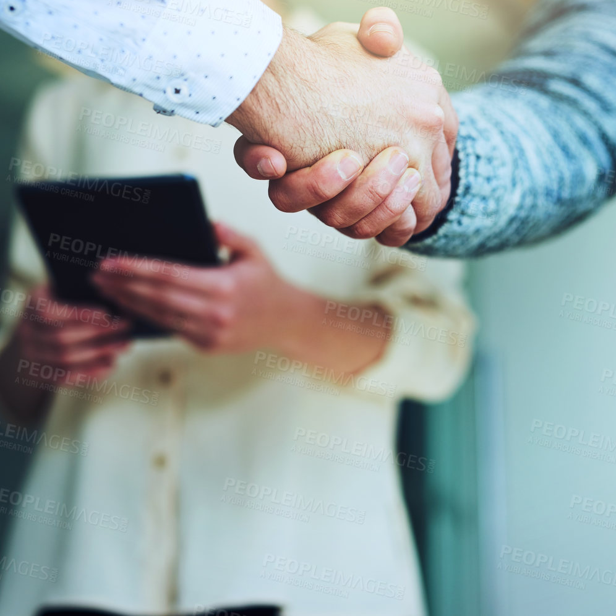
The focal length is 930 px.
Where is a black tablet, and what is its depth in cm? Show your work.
Location: (116, 229)
Edges: (31, 231), (211, 224)
Span in pixels = √((211 − 31)² + (231 − 224)²) = 180 px
Real span ≈ 16.8 cm
Distance from the camera = focal length × real span ÷ span in pixels = 930 × 16.8 ÷ 180 = 86.8 cm
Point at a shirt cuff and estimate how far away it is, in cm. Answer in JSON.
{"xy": [214, 59], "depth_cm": 55.9}
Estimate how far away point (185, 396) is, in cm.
106.3
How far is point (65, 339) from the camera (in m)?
0.975
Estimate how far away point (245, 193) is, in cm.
113.1
